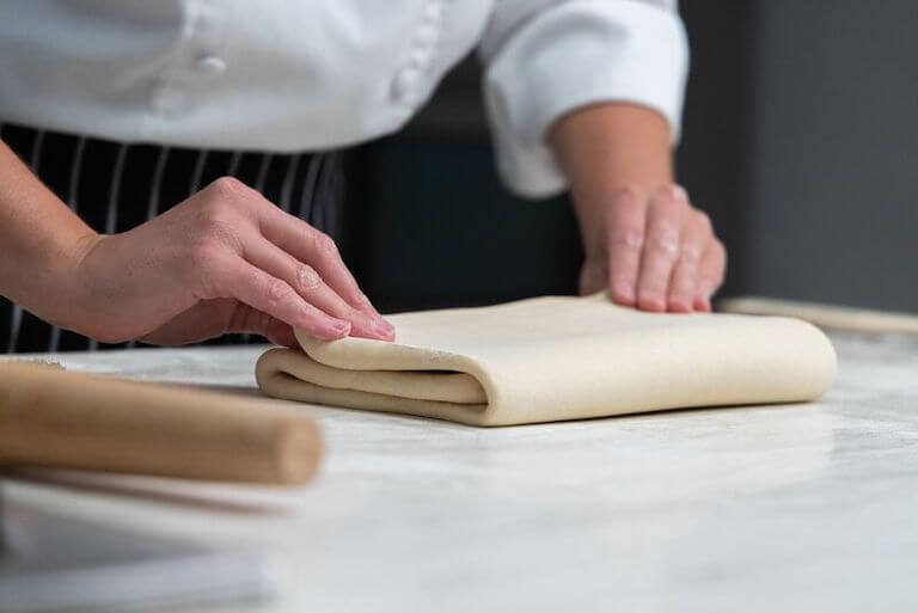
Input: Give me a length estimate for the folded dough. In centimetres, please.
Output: around 32.0 centimetres
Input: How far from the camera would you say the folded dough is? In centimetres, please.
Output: around 108.1 centimetres
